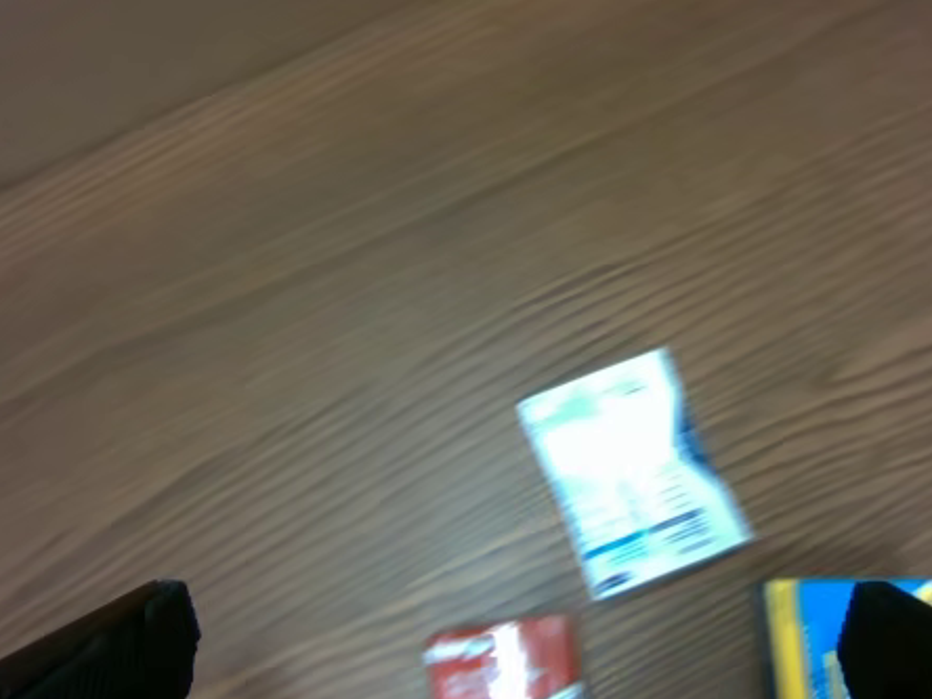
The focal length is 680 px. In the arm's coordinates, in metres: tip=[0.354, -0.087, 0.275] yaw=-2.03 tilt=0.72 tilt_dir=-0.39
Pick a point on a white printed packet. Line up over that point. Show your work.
White printed packet: pixel (651, 513)
Going straight down, the gripper lands at: (542, 588)
Gap right in the image ≈ 0.056 m
Gap up in the image ≈ 0.036 m
Image right, in the arm's axes = (cos(yaw), sin(yaw)) = (cos(-2.03), sin(-2.03)) = (-0.443, -0.896)
Image up, in the arm's axes = (-sin(yaw), cos(yaw)) = (0.896, -0.443)
Move = gap right × image right + gap up × image up = 0.056 × (-0.443, -0.896) + 0.036 × (0.896, -0.443) = (0.007, -0.066) m
Target = tip + move = (0.354, -0.087) + (0.007, -0.066) = (0.361, -0.153) m
Length of the move = √(0.007² + (-0.066)²) = 0.066 m
Lined up before moving (within 0.02 m)? 0.066 ≥ 0.02, so no
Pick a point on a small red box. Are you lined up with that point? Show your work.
Small red box: pixel (506, 687)
Going straight down, the gripper lands at: (542, 588)
Gap right in the image ≈ -0.017 m
Gap up in the image ≈ -0.045 m
Image right, in the arm's axes = (cos(yaw), sin(yaw)) = (cos(-2.03), sin(-2.03)) = (-0.443, -0.896)
Image up, in the arm's axes = (-sin(yaw), cos(yaw)) = (0.896, -0.443)
Move = gap right × image right + gap up × image up = -0.017 × (-0.443, -0.896) + (-0.045) × (0.896, -0.443) = (-0.033, 0.035) m
Target = tip + move = (0.354, -0.087) + (-0.033, 0.035) = (0.321, -0.052) m
Length of the move = √((-0.033)² + 0.035²) = 0.048 m
Lined up (within 0.02 m)? 0.048 ≥ 0.02, so no
